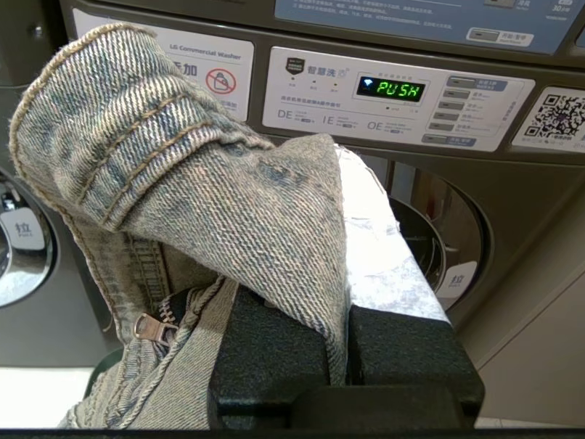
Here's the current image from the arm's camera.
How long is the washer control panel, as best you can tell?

28.2 cm

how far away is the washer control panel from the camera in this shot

51.6 cm

